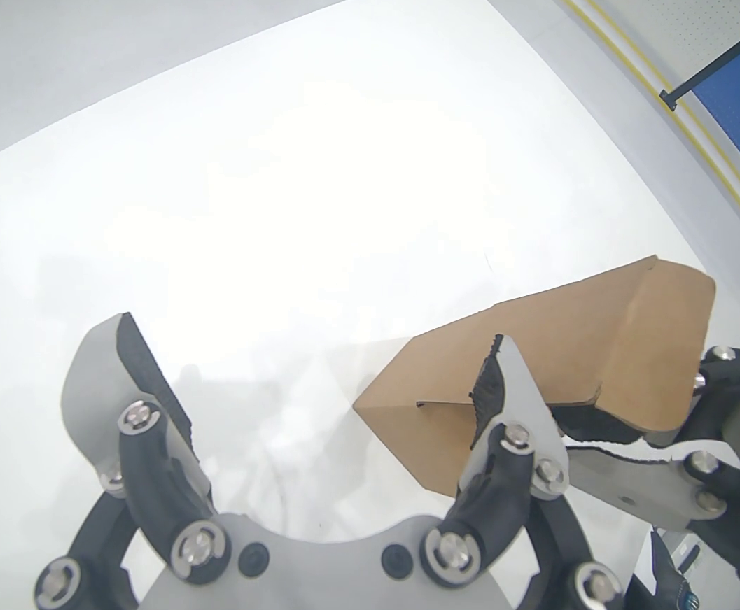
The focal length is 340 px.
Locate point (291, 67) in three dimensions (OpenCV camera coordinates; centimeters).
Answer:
(-7.0, -21.3, 29.8)

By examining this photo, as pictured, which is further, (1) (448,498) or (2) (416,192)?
(2) (416,192)

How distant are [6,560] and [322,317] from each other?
22.5cm

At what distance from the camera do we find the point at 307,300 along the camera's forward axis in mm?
242

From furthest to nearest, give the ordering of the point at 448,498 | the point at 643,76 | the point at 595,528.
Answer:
the point at 643,76
the point at 595,528
the point at 448,498

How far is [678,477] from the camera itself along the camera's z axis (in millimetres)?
117

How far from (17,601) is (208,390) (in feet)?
0.473

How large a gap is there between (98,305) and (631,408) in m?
0.256

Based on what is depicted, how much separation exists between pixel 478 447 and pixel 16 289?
0.249 m

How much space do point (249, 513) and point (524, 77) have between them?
570 millimetres

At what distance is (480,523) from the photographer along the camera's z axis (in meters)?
0.064

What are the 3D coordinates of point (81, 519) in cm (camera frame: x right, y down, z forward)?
(-15.4, 11.5, 14.9)

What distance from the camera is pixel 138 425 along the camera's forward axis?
0.067 metres

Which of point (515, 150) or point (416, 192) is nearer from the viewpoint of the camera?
point (416, 192)

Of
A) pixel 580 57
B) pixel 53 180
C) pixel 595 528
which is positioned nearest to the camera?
pixel 53 180

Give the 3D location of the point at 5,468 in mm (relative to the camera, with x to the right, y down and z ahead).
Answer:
(-192, 86, 139)

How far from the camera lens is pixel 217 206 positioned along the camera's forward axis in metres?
0.232

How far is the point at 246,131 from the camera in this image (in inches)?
10.22

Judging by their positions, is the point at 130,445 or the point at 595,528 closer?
the point at 130,445

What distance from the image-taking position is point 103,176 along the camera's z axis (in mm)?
202

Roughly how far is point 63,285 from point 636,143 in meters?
2.668

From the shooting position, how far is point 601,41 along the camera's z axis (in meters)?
2.250

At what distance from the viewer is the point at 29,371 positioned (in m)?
0.157
